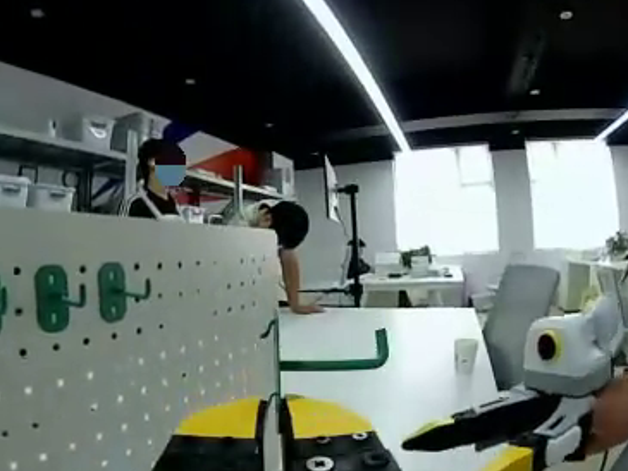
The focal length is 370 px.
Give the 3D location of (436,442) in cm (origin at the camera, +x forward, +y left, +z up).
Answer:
(25.6, -10.7, -17.0)

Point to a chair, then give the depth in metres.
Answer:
(517, 324), 1.029 metres

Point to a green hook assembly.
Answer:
(334, 360)

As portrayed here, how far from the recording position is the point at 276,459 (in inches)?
18.30

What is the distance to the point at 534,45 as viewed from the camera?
2.786m

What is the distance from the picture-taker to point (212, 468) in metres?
0.063

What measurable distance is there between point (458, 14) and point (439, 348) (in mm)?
2713

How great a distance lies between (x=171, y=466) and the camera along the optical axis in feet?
0.206

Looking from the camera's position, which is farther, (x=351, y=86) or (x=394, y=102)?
(x=394, y=102)

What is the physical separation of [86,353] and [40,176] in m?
2.926

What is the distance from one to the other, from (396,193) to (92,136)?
460.7 cm

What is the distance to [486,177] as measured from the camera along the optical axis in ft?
17.369

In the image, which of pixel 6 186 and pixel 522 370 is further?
pixel 6 186

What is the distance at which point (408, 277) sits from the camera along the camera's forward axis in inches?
147.68

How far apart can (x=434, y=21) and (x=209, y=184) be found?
8.390 feet

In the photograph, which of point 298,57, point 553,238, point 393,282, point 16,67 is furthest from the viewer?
point 553,238

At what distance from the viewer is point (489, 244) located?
5183mm

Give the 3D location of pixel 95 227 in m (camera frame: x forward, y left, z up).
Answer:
(0.223, 0.153, 0.005)

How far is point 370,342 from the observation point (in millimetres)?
1260
